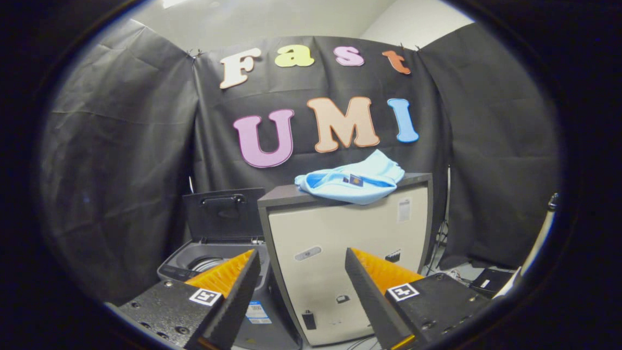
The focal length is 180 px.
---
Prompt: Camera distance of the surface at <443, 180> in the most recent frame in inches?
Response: 36

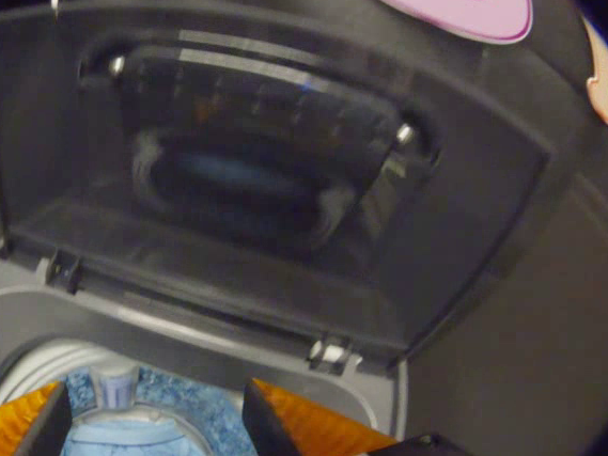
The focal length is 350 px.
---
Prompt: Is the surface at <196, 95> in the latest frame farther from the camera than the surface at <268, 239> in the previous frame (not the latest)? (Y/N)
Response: N

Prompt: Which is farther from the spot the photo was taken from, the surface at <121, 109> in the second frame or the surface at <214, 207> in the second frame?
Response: surface at <214, 207> in the second frame

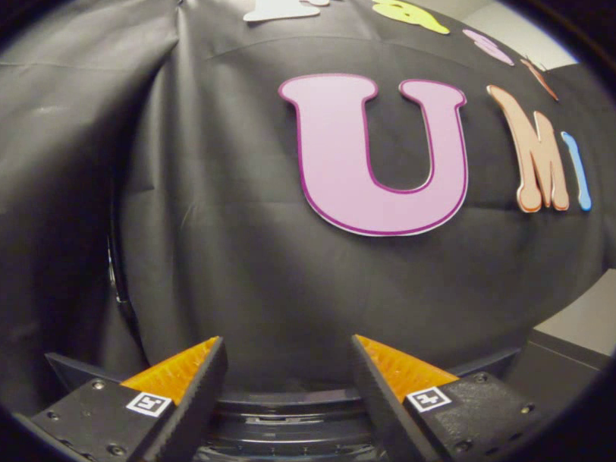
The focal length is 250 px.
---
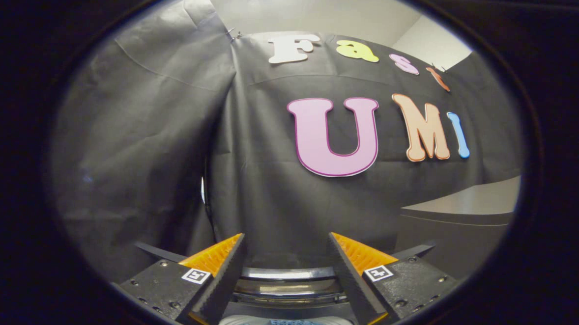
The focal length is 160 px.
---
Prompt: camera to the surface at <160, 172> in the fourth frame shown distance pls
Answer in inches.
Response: 12

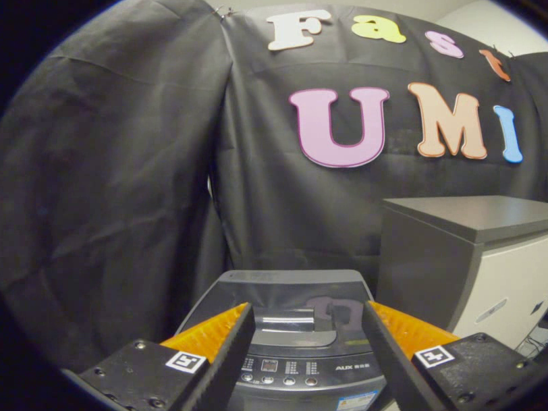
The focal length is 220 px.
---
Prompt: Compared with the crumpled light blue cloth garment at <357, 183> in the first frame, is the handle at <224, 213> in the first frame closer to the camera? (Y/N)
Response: N

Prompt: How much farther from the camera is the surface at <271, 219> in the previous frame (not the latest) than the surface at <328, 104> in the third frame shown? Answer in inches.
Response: 7

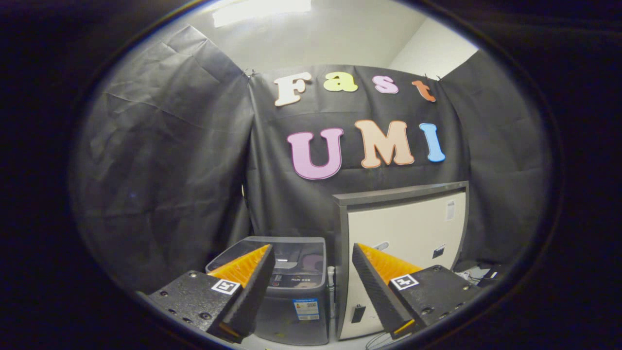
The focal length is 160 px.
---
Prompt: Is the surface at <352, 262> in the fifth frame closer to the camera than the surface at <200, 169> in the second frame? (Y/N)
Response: N

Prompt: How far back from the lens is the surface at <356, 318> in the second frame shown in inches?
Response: 10

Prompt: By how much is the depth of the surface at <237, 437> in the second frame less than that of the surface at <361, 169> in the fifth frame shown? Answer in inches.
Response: 15

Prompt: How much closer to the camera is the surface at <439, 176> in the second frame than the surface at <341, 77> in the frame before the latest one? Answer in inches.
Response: 14

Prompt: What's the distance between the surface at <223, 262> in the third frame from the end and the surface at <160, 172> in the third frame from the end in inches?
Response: 14

